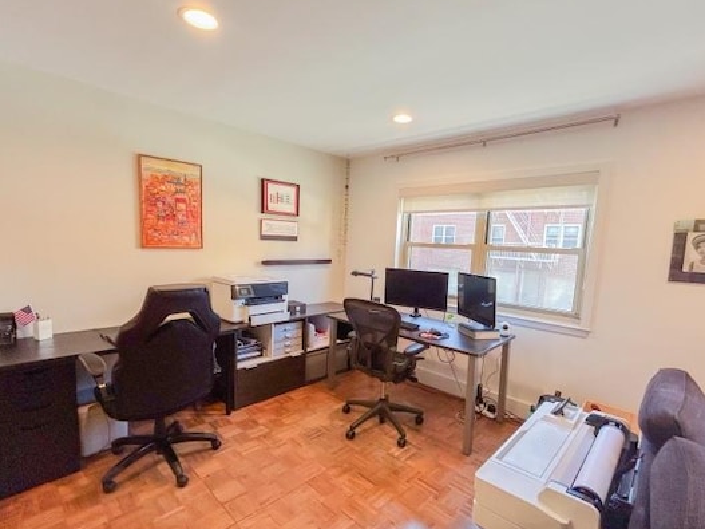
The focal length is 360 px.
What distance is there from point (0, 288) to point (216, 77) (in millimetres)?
1845

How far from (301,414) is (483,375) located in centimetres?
162

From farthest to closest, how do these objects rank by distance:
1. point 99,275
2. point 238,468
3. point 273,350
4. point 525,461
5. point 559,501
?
point 273,350 > point 99,275 > point 238,468 > point 525,461 > point 559,501

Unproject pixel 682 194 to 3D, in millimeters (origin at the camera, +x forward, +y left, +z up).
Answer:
(2282, -2065, 428)

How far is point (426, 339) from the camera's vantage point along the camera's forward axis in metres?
2.63

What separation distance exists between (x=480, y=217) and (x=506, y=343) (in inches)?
45.0

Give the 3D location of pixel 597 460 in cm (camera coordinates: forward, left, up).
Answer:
(113, -79, -63)

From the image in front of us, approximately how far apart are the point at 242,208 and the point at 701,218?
3.34 meters

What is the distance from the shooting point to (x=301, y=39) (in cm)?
181

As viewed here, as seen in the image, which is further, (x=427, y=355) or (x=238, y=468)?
(x=427, y=355)

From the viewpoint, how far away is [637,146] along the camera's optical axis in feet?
8.00

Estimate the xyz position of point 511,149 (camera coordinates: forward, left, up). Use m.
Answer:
(2.99, -1.29, 0.93)

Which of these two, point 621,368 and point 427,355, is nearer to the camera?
point 621,368

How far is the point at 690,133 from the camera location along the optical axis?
7.42 feet

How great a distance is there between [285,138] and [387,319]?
2098 mm

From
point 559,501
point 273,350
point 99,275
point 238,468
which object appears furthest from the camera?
point 273,350

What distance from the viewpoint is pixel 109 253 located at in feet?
8.55

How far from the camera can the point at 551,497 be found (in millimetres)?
968

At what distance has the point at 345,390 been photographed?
3.36 m

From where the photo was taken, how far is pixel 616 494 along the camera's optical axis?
1.07 meters

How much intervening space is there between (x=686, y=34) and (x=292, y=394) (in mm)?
3367

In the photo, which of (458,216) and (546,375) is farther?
(458,216)

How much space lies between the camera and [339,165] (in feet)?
13.7
